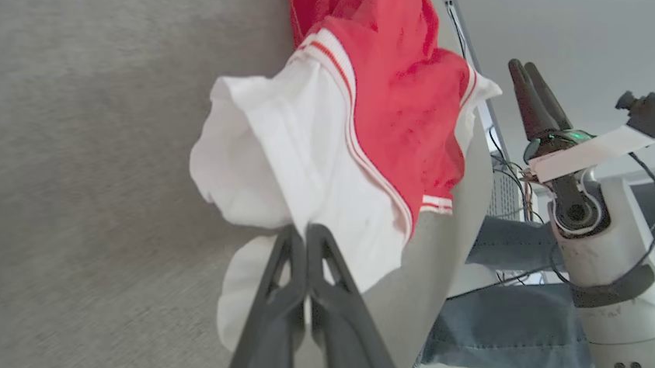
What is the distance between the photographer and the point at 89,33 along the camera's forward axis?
0.526ft

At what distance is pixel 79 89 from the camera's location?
153mm

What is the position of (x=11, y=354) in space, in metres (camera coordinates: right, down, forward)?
(-0.110, 0.059, 0.125)

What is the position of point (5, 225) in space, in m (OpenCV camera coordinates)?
(-0.115, 0.015, 0.129)

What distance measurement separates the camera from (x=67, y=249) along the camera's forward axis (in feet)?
0.465

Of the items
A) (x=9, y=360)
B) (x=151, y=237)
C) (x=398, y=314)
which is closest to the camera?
(x=9, y=360)

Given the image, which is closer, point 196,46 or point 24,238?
point 24,238

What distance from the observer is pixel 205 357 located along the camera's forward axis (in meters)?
0.179

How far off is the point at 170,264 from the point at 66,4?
0.400ft

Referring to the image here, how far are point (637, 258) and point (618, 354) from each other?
0.104 meters

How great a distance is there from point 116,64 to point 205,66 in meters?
0.046

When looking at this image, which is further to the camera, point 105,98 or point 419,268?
point 419,268

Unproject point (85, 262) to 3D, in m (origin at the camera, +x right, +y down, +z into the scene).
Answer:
(-0.096, 0.031, 0.146)

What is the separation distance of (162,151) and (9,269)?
74 mm

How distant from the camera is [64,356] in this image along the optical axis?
137mm

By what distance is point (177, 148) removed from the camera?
18.1 centimetres

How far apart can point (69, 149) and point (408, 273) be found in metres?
0.278

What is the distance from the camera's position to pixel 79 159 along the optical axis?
0.490 feet

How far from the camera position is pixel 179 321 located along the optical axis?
17.1 centimetres

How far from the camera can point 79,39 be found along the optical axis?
0.157 metres

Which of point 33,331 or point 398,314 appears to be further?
point 398,314

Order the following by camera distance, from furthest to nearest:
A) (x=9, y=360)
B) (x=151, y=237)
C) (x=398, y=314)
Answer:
(x=398, y=314)
(x=151, y=237)
(x=9, y=360)

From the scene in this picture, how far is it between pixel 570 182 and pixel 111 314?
43.0 cm
